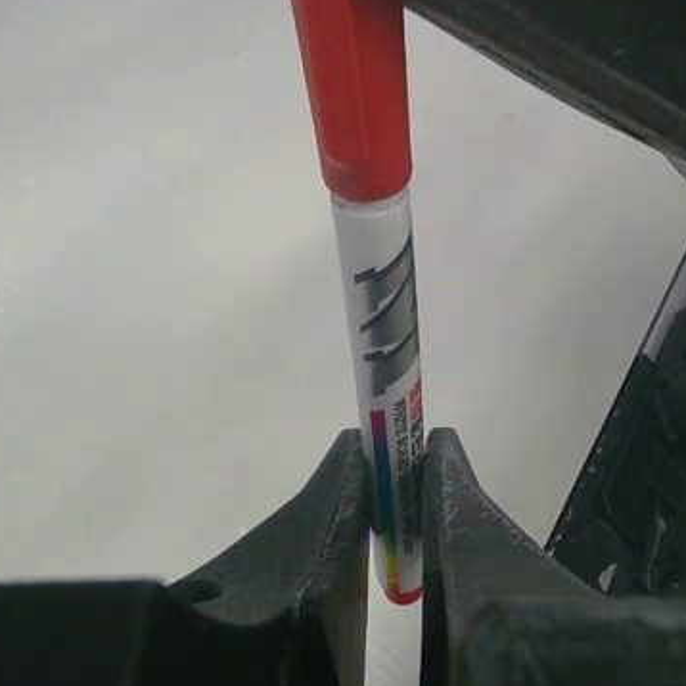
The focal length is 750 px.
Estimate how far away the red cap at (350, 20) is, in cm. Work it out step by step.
Physical size ≈ 1.0 cm
Opposite edges: (297, 31), (401, 11)
Apparent size = √((401 - 297)² + (31 - 11)²) = 106 px
Depth = focal length × physical size / apparent size = 750 × 1.0 / 106 = 7.1 cm
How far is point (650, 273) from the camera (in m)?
0.55
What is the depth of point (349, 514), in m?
0.10
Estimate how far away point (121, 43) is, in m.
0.37
